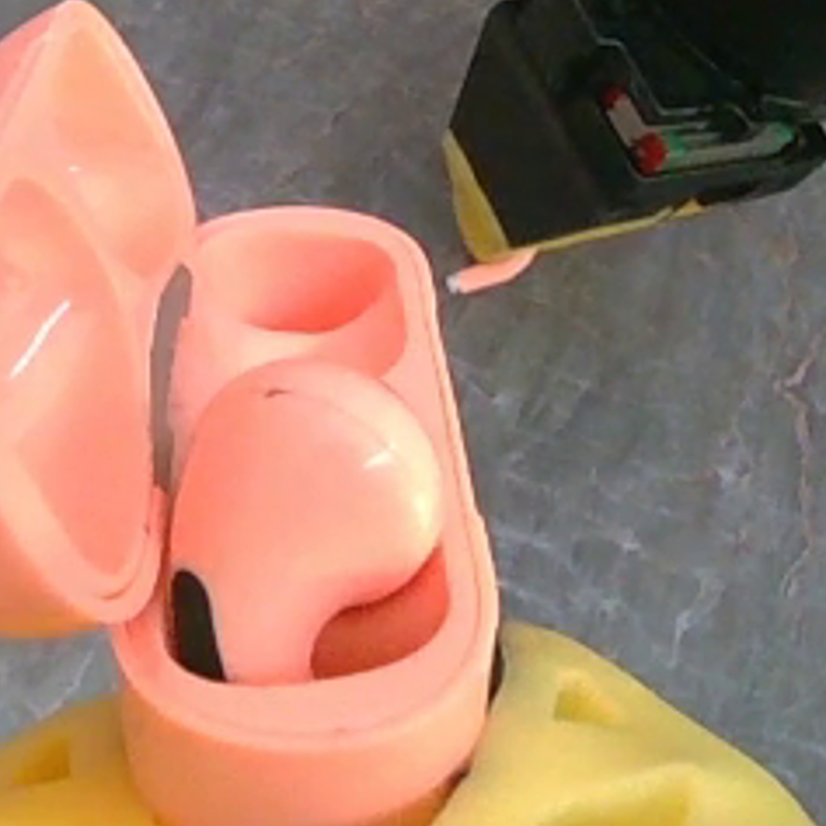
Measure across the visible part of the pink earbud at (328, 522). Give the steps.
Real size ~ 1.5 cm
Opposite edges: (172, 522), (440, 522)
Apparent size = 440 - 172 = 268 px
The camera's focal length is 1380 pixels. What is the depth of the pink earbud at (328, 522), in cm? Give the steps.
Distance = focal length * real size / apparent size = 1380 * 1.5 / 268 = 7.7 cm
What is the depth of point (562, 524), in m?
0.328
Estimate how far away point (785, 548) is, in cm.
33.4
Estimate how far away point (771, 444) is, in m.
0.351
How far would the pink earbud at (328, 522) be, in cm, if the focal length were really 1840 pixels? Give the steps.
Distance = focal length * real size / apparent size = 1840 * 1.5 / 268 = 10.3 cm
